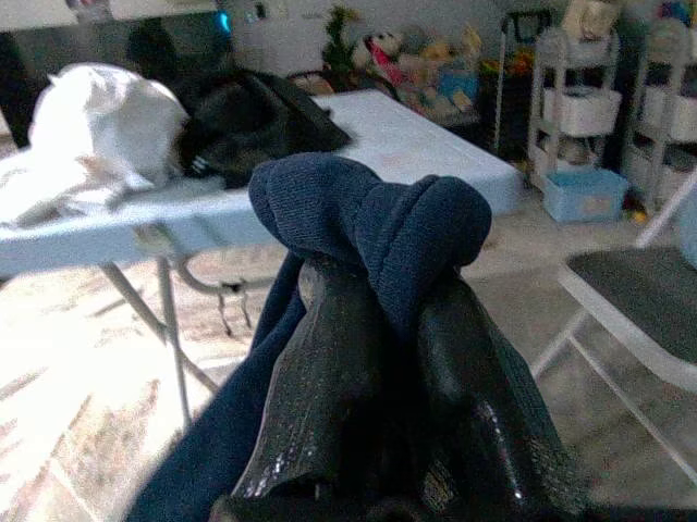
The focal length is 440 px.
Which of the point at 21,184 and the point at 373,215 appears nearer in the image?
the point at 373,215

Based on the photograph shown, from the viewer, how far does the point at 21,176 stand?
1.502ft

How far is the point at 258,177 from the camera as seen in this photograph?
0.09m

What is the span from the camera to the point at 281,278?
11.4cm

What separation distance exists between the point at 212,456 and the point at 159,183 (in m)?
0.47

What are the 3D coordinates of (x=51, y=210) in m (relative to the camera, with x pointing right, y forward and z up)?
(-0.303, 0.446, 0.048)

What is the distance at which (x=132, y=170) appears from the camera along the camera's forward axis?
18.91 inches

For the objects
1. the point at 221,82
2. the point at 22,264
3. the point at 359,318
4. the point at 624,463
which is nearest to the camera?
the point at 359,318

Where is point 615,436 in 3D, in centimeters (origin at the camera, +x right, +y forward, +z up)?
(59.5, 98.1, -40.0)

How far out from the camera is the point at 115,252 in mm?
429

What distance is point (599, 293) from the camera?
790 millimetres

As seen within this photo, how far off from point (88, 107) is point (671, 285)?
93.7 cm

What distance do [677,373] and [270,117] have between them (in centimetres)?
66.3

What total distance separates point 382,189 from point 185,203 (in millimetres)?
413

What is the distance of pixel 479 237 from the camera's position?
0.08 meters

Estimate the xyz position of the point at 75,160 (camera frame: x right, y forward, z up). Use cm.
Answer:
(-28.4, 45.5, 10.1)

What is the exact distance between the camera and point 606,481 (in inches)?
35.07

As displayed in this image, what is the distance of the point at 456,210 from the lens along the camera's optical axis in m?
0.07

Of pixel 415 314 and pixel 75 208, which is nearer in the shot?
pixel 415 314

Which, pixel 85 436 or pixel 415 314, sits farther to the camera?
pixel 85 436

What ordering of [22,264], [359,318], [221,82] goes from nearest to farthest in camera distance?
[359,318] → [22,264] → [221,82]

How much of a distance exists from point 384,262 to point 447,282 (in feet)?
0.04
